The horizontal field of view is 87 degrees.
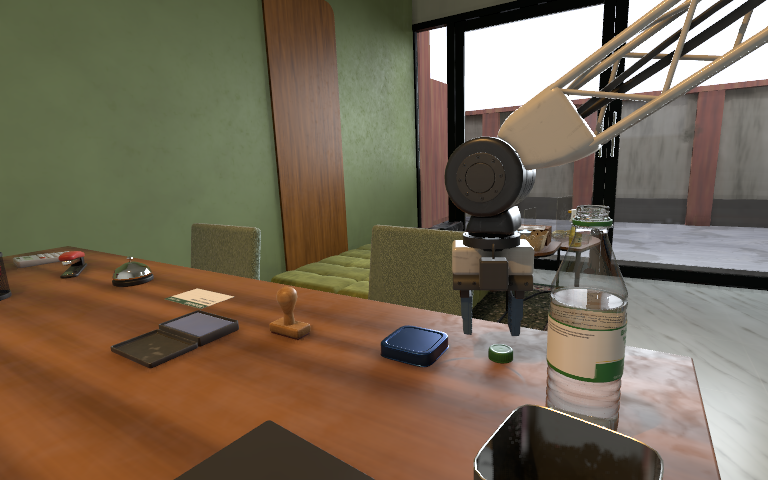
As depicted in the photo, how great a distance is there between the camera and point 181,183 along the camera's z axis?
1.985 metres

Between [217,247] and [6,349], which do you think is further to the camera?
[217,247]

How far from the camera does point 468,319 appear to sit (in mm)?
509

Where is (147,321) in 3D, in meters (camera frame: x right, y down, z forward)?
(-0.416, 0.143, 0.706)

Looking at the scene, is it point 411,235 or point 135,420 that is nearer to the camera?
point 135,420

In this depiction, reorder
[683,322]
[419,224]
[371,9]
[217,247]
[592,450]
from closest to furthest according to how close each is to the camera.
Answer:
[592,450]
[217,247]
[683,322]
[371,9]
[419,224]

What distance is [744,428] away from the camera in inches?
57.64

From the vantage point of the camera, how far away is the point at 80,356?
582 millimetres

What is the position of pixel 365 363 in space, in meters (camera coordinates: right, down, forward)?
(-0.024, 0.162, 0.527)

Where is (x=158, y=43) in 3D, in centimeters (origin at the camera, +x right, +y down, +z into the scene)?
(-103.8, -90.4, 184.7)

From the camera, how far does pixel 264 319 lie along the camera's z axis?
69.3 cm

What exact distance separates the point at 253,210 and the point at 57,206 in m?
0.947

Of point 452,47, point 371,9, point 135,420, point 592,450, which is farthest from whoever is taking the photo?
point 452,47

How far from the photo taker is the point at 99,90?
5.451 feet

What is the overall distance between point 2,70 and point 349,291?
157.9 cm

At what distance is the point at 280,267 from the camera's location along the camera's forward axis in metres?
2.580

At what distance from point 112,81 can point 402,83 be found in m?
2.518

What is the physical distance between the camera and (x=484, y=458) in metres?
0.208

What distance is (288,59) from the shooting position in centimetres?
249.3

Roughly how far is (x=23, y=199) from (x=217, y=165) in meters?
0.836

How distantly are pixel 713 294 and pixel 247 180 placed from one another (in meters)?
3.219

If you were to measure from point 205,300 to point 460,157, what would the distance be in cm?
60.4
